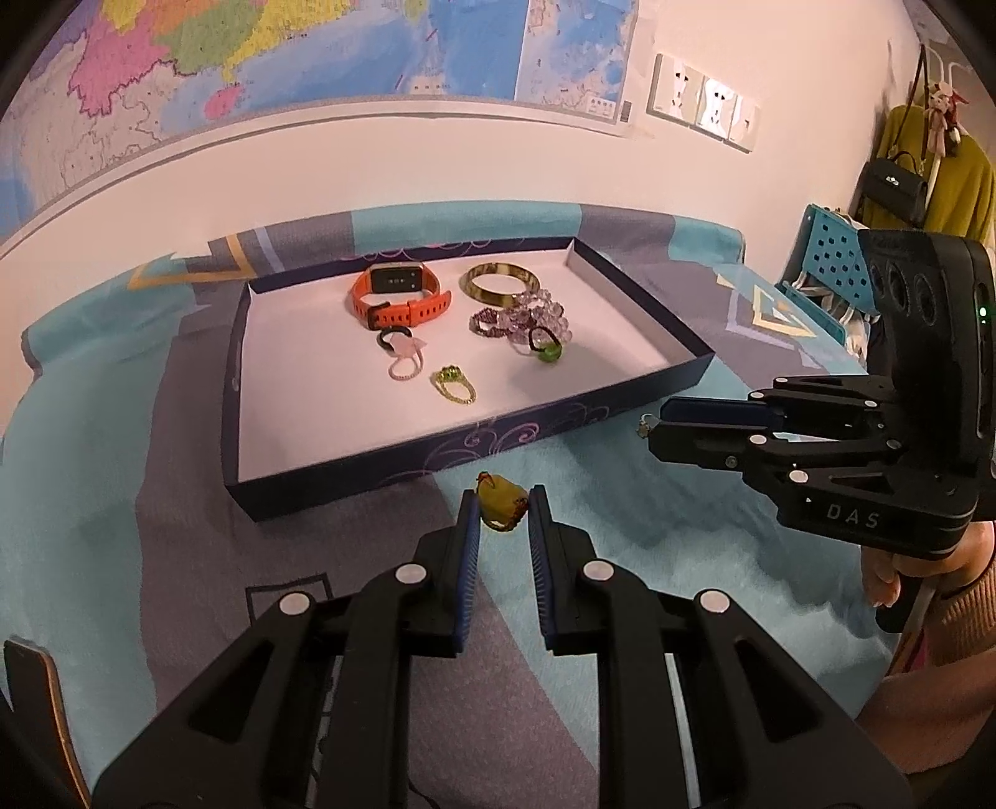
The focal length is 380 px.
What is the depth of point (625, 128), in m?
0.35
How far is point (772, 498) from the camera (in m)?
0.11
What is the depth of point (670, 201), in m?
0.45
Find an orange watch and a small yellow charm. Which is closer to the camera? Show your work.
Orange watch: at (406, 276), depth ≈ 27.7 cm
Small yellow charm: at (503, 501), depth ≈ 12.2 cm
Depths: 12.2 < 27.7
Closer: small yellow charm
